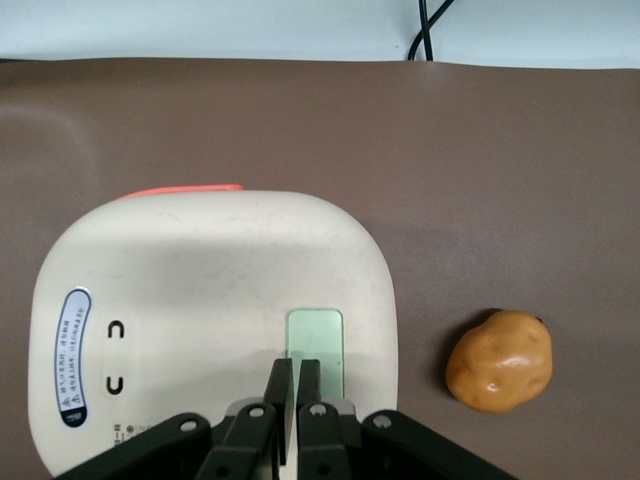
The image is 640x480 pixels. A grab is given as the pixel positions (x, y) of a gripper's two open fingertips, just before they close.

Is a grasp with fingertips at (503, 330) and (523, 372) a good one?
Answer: No

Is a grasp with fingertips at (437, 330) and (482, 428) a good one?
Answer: No

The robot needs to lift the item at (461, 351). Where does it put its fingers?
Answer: [[471, 314], [523, 406]]

